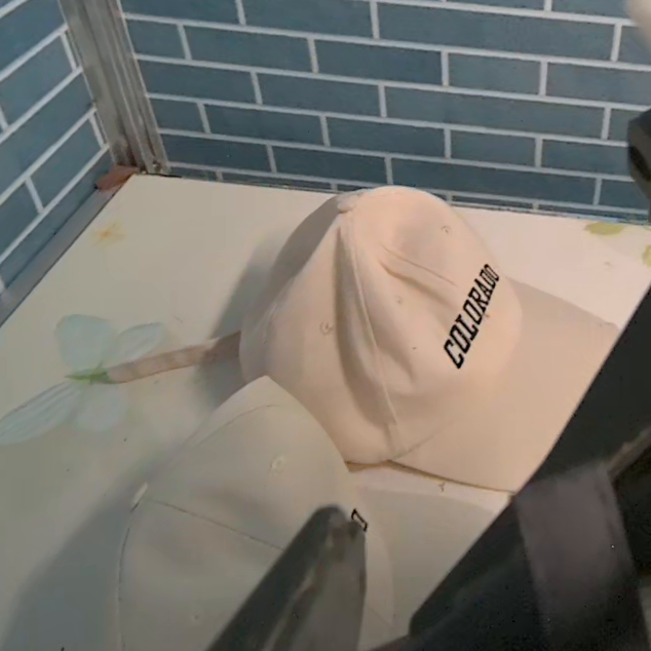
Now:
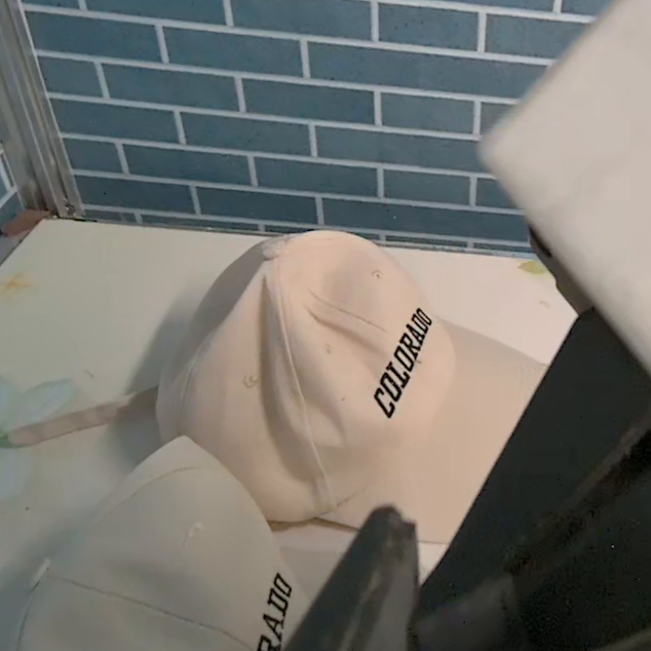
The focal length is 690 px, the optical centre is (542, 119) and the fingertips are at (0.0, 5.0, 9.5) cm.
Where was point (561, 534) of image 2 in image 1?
[650, 457]
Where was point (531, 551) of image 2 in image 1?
[622, 472]
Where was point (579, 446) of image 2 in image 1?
out of view
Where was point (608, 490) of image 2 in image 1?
out of view
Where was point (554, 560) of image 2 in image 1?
[644, 484]
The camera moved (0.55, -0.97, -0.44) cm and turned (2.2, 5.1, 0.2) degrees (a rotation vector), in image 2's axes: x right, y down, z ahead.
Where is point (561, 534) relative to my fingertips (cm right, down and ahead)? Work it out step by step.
In image 1: (650, 457)
Lens distortion: small, but non-square pixels can throw off triangulation
Estimated depth ≈ 10.7 cm
Right of the camera ≈ 0.3 cm
Down from the camera ≈ 6.0 cm
From the fingertips = (right, down, depth) - fingertips = (0.3, 6.0, 10.7) - (0.0, 5.0, 9.5) = (0.3, 1.0, 1.2) cm
If I closed now, would that point be between the fingertips? maybe
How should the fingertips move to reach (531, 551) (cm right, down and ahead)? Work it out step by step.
In image 1: (622, 472)
Lens distortion: small, but non-square pixels can throw off triangulation
Estimated depth ≈ 10.7 cm
Right of the camera ≈ -0.2 cm
Down from the camera ≈ 6.2 cm
From the fingertips = (right, down, depth) - fingertips = (-0.2, 6.2, 10.7) - (0.0, 5.0, 9.5) = (-0.2, 1.2, 1.2) cm
If I closed now, would that point be between the fingertips? maybe
